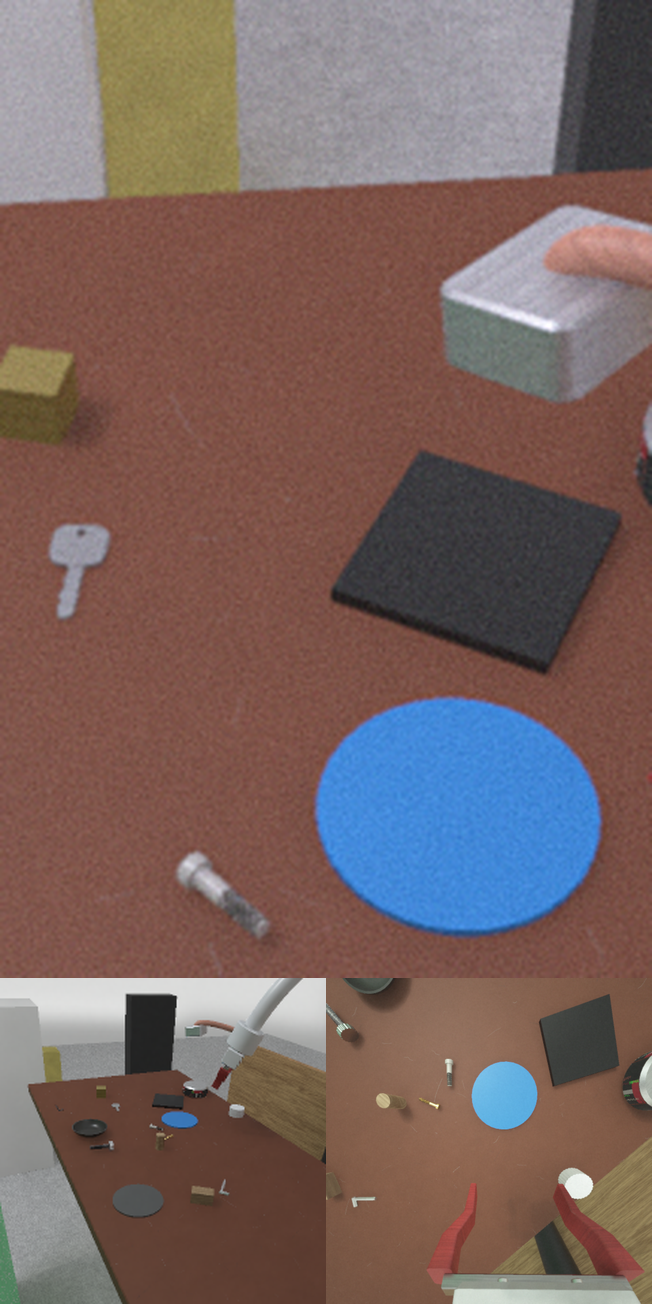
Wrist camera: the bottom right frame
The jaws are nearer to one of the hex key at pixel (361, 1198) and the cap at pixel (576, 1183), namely the cap.
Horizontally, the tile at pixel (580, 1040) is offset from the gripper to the right.
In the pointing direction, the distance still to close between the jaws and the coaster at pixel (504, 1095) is 5.9 inches.
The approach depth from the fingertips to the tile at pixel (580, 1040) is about 6.7 inches.
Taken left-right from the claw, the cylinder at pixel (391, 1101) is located 6.6 inches to the left.
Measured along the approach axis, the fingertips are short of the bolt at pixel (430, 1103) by 5.8 inches.
